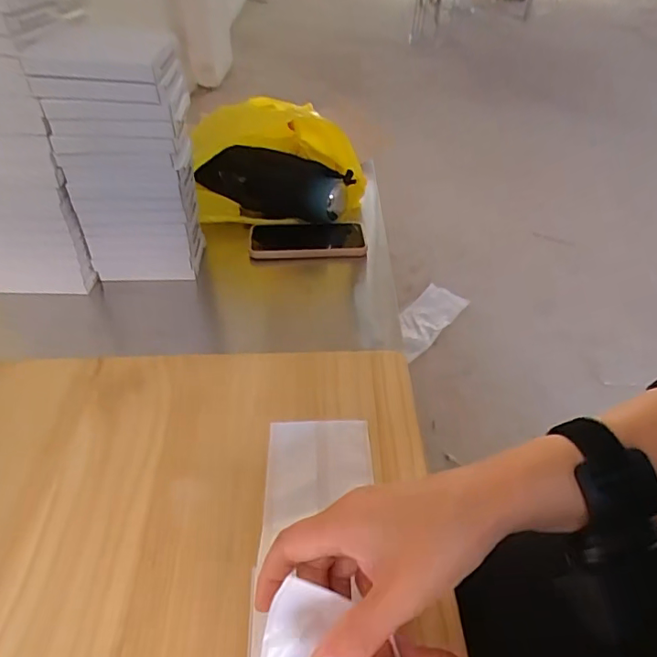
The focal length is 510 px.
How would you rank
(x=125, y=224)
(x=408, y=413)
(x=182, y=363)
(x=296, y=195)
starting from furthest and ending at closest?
(x=296, y=195) > (x=125, y=224) > (x=182, y=363) > (x=408, y=413)

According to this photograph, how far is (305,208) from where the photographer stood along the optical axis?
2.501ft

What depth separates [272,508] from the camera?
0.37m

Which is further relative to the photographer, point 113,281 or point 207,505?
point 113,281

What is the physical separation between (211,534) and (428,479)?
17.6cm

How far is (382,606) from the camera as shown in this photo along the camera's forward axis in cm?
22.4

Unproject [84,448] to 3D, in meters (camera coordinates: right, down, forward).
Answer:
(-0.199, 0.098, 0.416)

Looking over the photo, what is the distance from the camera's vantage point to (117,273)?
0.67 meters

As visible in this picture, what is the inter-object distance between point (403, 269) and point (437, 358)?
1.289 feet

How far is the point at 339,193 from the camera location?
75.5 cm

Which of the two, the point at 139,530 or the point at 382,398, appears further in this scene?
the point at 382,398

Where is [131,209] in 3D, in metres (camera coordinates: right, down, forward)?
(-0.232, -0.141, 0.600)

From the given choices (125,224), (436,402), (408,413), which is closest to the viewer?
(408,413)

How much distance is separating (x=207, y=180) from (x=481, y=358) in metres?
0.84

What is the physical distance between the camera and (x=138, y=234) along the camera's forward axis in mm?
632

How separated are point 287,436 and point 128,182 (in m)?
0.36

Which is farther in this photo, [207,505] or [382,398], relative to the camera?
[382,398]

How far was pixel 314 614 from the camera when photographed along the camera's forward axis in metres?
0.26

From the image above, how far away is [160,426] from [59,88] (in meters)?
0.36

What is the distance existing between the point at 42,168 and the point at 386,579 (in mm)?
554

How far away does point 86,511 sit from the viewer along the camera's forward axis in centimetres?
37.7

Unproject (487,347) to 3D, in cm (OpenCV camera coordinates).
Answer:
(42.5, 5.0, 136.5)

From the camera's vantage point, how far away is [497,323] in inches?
57.01
